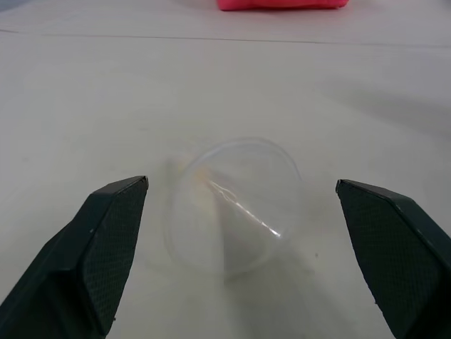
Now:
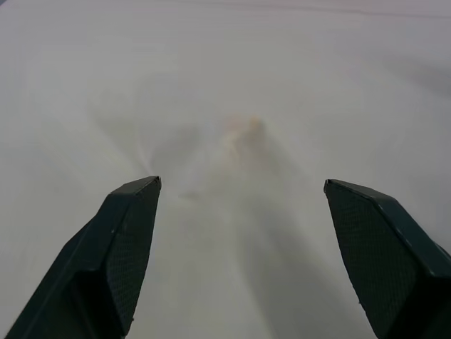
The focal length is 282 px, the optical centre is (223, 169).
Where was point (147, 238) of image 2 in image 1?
on the gripper
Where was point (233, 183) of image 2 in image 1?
[143, 230]
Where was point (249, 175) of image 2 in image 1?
[163, 222]
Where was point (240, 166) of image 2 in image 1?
[156, 211]
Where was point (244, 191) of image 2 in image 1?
[152, 240]
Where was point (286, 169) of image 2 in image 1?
[205, 213]
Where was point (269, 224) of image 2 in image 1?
[170, 280]
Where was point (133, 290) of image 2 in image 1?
on the gripper
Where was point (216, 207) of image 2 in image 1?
hidden
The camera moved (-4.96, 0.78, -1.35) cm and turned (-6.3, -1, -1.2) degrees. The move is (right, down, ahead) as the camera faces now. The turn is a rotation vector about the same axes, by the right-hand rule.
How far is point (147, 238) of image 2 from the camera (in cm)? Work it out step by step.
In image 1: it moves with the camera, so can't triangulate
Depth: about 8.4 cm
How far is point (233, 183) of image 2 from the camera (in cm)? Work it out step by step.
In image 1: (143, 230)
Lens distortion: small
Corrected for the turn = (143, 230) rotated by (6.3, 1, 1.2) degrees = (149, 196)
Disparity in x = 149 - 233 = -84 px
Pixels from centre = 149 - 223 = -74 px
Depth = (focal length * move right - pixels from centre * move ahead) / disparity = (282 * (-4.96) - (-74) * (-1.35)) / (-84) = (-1398.72 - 99.9) / (-84) = -1498.62 / (-84) = 17.8 cm
